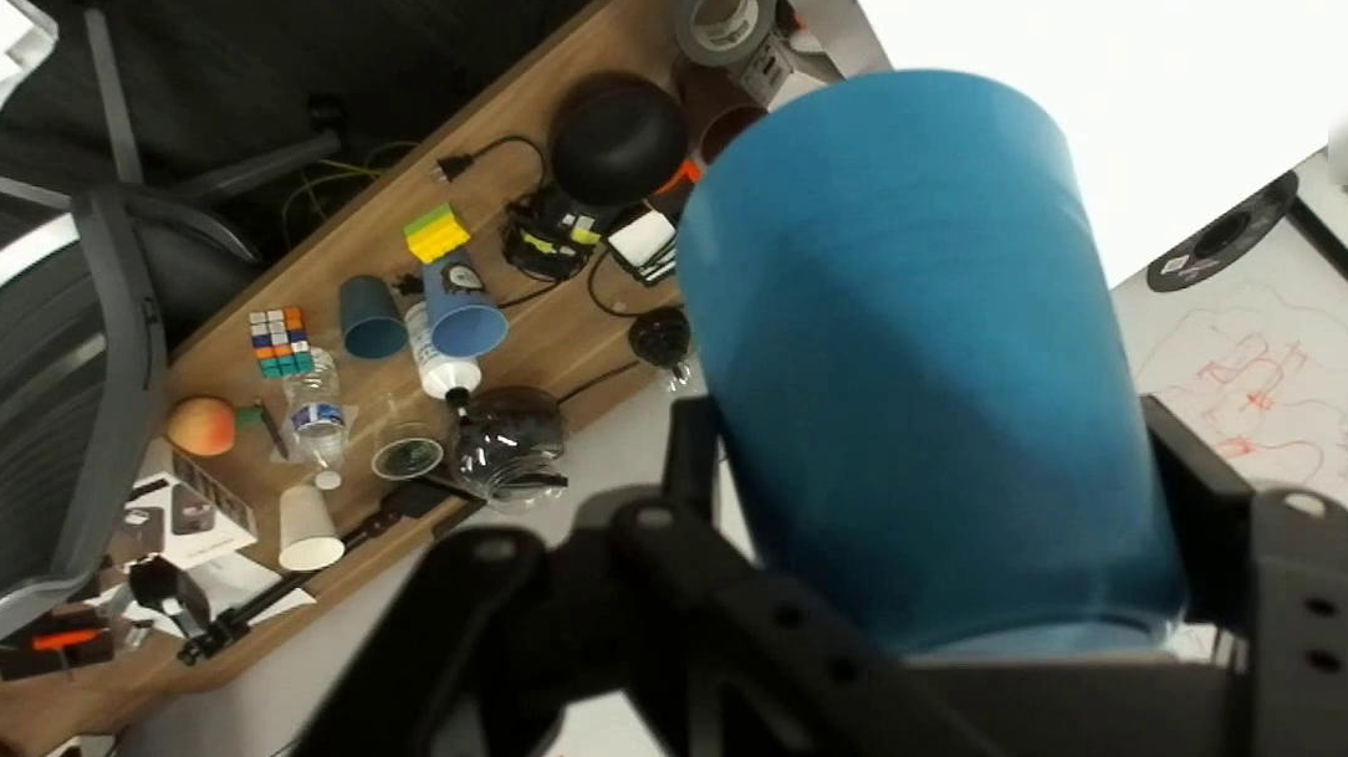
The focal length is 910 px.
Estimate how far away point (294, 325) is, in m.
0.990
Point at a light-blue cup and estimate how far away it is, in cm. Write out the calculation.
Pixel: (898, 301)
Endpoints: (727, 439), (1117, 330)
Size in the image = sqrt((1117 - 727)**2 + (439 - 330)**2) = 405 px
Actual size ~ 6.3 cm
Depth = focal length * actual size / size in the image = 910 * 6.3 / 405 = 14.2 cm
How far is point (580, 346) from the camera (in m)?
1.211
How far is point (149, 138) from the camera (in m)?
1.251
